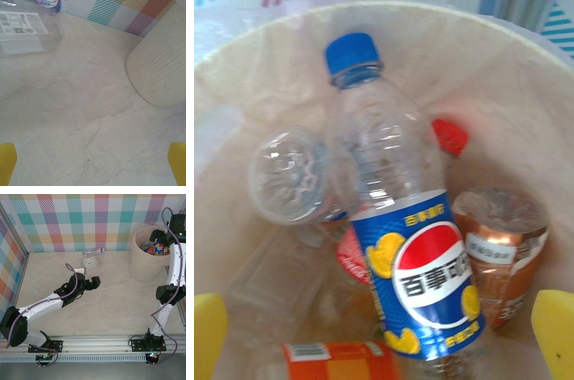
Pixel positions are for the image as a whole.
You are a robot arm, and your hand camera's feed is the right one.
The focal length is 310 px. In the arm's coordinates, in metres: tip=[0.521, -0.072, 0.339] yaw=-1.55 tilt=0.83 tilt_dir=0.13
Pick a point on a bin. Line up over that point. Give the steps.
Bin: at (566, 134)
Spot straight below the gripper: (393, 309)
Error right in the image: about 0.089 m
Error up in the image: about 0.078 m
Image right, in the arm's axes = (cos(yaw), sin(yaw)) = (cos(-1.55), sin(-1.55)) = (0.021, -1.000)
Image up, in the arm's axes = (-sin(yaw), cos(yaw)) = (1.000, 0.021)
Move = error right * image right + error up * image up = 0.089 * (0.021, -1.000) + 0.078 * (1.000, 0.021) = (0.080, -0.087) m
Target = tip + move = (0.521, -0.072) + (0.080, -0.087) = (0.601, -0.159) m
Distance to move = sqrt(0.080^2 + (-0.087)^2) = 0.118 m
Lined up to begin with (within 0.02 m)? 0.118 >= 0.02, so no
